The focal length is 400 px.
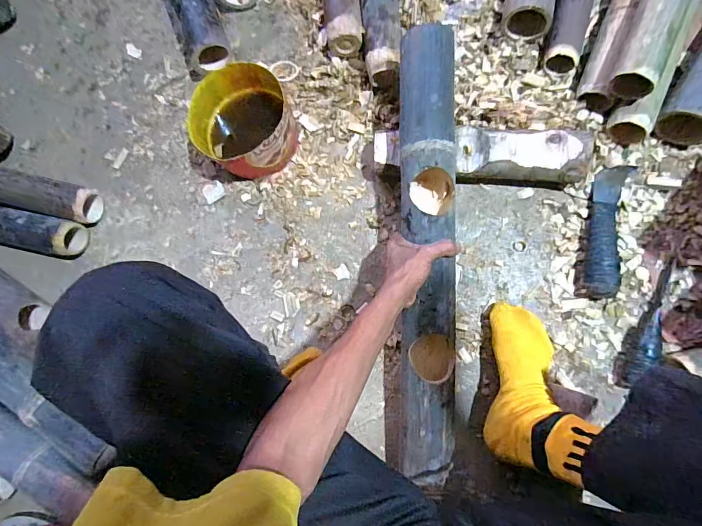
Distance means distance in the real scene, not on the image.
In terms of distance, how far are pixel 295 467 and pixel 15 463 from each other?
55.4cm

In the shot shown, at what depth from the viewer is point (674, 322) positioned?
21.78 inches

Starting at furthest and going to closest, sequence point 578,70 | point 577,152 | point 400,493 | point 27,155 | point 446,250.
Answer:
point 27,155
point 578,70
point 577,152
point 446,250
point 400,493

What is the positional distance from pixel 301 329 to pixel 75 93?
578 millimetres

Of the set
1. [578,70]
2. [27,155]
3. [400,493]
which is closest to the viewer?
[400,493]

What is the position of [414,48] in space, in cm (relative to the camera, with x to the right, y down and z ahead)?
(8.3, -28.1, 52.0)

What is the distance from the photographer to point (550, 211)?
60.4cm

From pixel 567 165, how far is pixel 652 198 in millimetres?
144

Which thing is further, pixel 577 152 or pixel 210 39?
pixel 210 39

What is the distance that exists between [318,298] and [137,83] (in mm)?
498

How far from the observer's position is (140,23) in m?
0.70

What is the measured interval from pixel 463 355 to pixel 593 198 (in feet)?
0.99

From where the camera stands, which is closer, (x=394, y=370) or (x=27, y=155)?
(x=394, y=370)

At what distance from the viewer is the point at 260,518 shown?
0.24 metres

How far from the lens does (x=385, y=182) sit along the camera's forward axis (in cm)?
63.6

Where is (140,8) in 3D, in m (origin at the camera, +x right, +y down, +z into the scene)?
(-0.374, -0.452, 0.706)

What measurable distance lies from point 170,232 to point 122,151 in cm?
17.1

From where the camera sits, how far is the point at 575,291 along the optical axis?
0.58 m

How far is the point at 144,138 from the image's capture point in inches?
27.26

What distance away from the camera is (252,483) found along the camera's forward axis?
10.46 inches

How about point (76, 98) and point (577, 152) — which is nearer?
point (577, 152)

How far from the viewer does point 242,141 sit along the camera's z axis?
2.156 feet

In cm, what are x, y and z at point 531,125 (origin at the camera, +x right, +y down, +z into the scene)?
(26.8, -20.4, 58.9)
